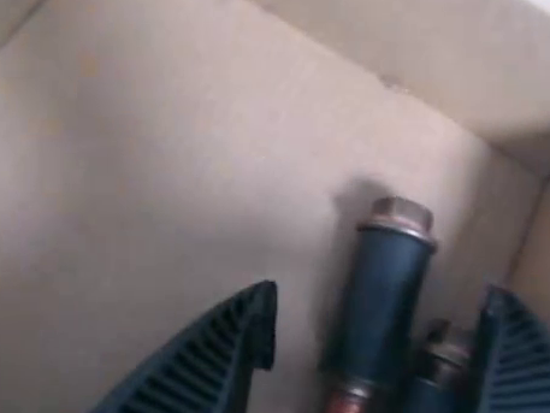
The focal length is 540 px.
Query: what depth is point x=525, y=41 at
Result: 11.5 cm
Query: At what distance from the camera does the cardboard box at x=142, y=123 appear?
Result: 14.2 cm
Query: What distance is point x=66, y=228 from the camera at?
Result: 13.3 cm
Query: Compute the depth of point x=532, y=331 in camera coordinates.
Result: 10.1 cm
